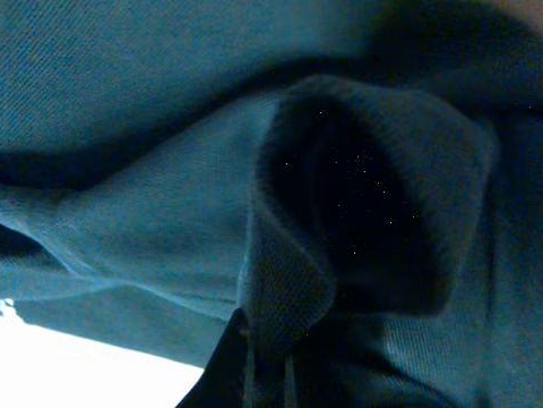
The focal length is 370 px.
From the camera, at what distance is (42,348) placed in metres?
0.209

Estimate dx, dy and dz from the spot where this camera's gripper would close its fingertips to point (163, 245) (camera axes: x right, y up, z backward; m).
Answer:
(-0.035, 0.021, -0.023)

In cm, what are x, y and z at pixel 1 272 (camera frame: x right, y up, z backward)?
(-10.2, -2.6, -13.7)

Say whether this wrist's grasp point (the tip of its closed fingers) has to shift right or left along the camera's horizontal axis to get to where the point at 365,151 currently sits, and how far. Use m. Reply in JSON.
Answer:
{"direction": "right", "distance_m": 0.023}

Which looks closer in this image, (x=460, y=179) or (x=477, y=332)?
(x=460, y=179)

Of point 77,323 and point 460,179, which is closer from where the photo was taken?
point 460,179

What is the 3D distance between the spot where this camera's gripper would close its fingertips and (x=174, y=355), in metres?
0.109

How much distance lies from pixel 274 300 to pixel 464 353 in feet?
0.272

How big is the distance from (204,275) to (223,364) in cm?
6.5

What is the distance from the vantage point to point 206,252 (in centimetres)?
12.0

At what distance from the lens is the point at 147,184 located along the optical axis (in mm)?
106

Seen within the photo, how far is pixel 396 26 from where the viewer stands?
0.087m

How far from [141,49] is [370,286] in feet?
0.288

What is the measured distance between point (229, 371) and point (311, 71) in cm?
7.2

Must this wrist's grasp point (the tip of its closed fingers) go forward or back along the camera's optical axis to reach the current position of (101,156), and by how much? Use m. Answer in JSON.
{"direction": "forward", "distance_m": 0.018}

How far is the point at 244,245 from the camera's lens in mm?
118

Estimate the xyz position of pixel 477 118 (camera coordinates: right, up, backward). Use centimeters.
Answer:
(5.5, 2.3, -9.7)

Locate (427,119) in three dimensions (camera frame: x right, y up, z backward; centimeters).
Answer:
(3.5, 1.9, -8.3)

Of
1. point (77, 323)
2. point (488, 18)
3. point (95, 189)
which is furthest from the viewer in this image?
point (77, 323)

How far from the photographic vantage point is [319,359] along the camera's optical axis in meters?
0.066

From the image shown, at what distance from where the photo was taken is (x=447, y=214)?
0.285 ft

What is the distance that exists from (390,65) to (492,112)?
0.102 feet

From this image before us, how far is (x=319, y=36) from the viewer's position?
0.089 meters

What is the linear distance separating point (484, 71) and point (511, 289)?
0.226 ft

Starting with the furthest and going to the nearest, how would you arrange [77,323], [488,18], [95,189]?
1. [77,323]
2. [95,189]
3. [488,18]

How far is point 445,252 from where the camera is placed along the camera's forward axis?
0.293 ft

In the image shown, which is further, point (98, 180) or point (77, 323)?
point (77, 323)
